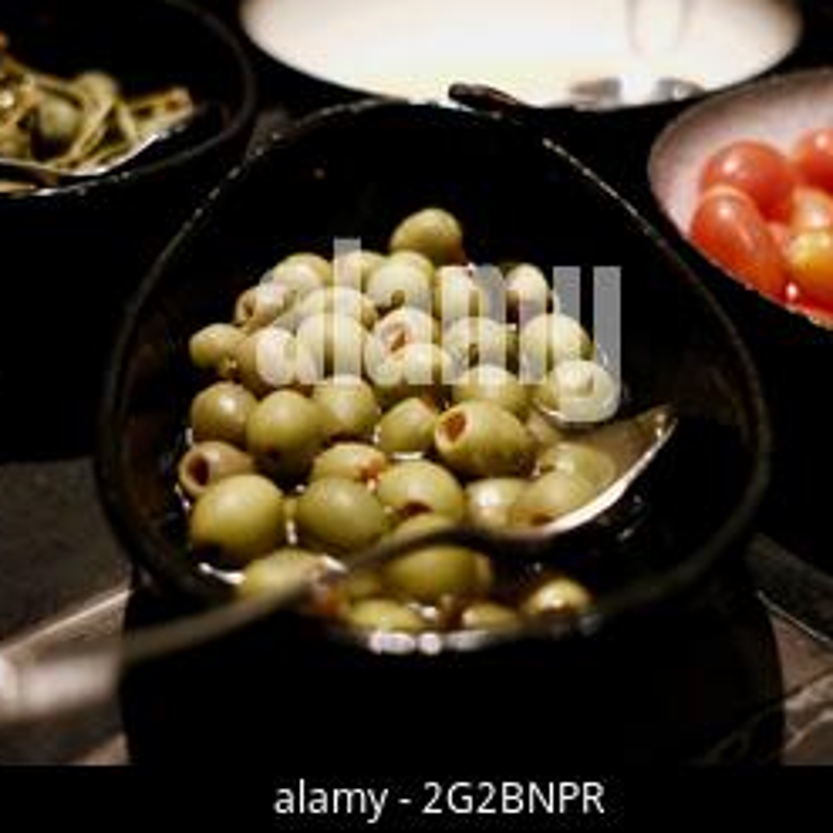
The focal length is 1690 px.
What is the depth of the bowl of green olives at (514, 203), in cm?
36.7
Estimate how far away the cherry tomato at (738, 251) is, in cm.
40.7
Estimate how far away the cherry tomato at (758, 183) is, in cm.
44.2
